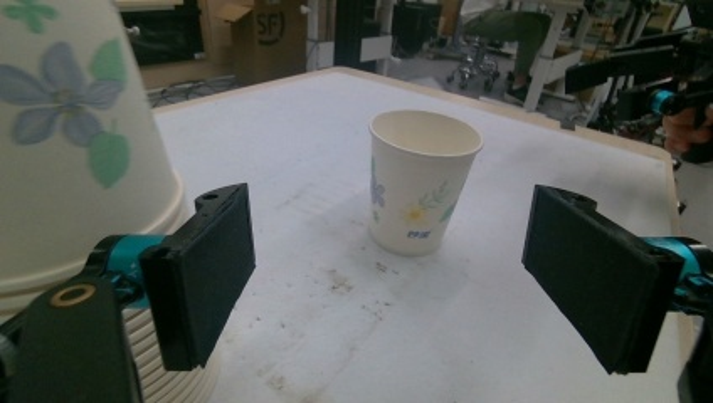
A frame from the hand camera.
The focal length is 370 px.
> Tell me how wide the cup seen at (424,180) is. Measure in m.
0.06 meters.
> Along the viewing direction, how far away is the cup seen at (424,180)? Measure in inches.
8 inches.
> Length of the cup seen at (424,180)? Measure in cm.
10 centimeters.
